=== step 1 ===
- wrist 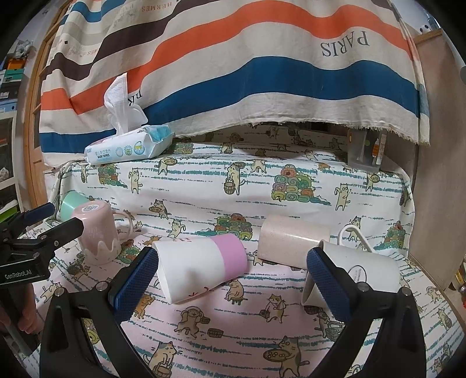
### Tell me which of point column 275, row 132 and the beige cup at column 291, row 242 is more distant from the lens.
point column 275, row 132

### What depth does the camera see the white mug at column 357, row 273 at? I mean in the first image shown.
13.7 cm

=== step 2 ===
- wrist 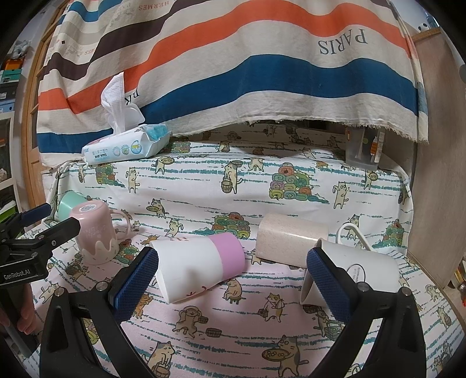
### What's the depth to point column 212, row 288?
21.6 cm

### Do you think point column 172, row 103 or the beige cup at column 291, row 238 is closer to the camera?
the beige cup at column 291, row 238

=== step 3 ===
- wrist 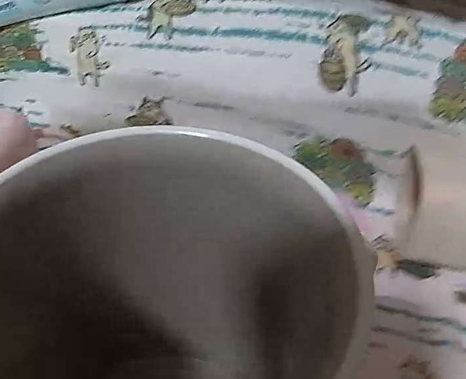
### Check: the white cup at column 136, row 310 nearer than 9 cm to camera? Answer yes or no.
no

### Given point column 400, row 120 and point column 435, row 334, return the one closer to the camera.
point column 435, row 334

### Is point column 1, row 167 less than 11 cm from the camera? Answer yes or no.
no

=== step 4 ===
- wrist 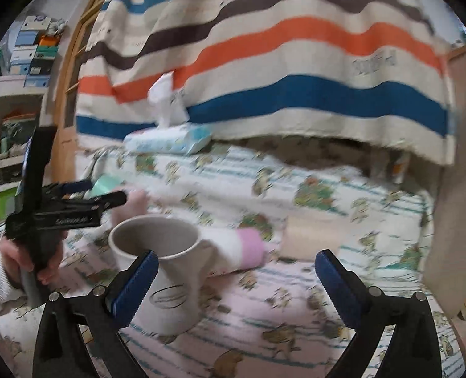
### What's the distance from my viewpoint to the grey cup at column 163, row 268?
12.7 cm

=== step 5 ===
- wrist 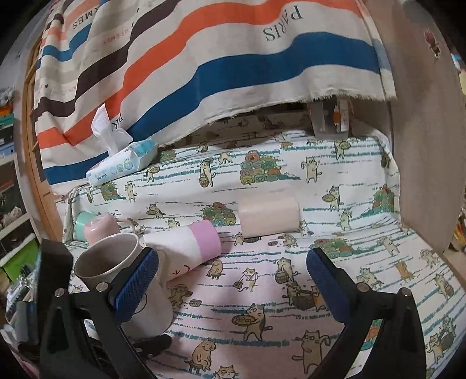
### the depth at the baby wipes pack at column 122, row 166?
35.7 cm

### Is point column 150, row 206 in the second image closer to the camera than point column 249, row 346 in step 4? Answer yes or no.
no

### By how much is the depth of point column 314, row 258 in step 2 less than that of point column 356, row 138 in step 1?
16.0 cm

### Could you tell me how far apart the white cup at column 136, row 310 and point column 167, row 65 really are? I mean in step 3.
20.8 cm

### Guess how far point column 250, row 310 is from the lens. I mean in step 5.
17.7 cm

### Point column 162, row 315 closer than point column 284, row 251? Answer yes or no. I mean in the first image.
yes

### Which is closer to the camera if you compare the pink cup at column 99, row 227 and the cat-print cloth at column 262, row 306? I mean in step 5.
the cat-print cloth

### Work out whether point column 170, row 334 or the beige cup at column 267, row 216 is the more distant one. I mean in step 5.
the beige cup at column 267, row 216

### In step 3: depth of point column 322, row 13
25.3 cm

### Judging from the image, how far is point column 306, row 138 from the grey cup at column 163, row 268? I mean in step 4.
45.7 cm

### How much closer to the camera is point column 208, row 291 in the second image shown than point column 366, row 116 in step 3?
5.8 cm

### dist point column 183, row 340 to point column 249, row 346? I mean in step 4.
6.8 cm

